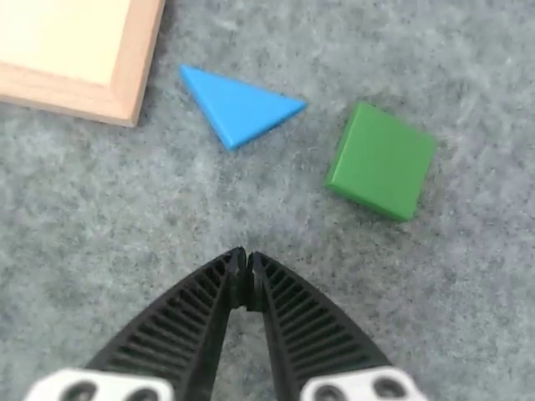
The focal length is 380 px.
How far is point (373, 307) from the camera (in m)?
0.15
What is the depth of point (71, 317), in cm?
12.6
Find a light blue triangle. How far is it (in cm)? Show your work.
Location: (238, 111)
Edges: (225, 146), (244, 83)
Size in the image = √((244 - 225)² + (146 - 83)²) = 66 px
Real size ≈ 2.5 cm
Depth = focal length × real size / size in the image = 380 × 2.5 / 66 = 14.4 cm
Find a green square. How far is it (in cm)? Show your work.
Location: (380, 161)
Edges: (338, 142), (423, 180)
Size in the image = √((423 - 338)² + (180 - 142)²) = 93 px
Real size ≈ 3.6 cm
Depth = focal length × real size / size in the image = 380 × 3.6 / 93 = 14.7 cm
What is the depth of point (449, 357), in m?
0.15
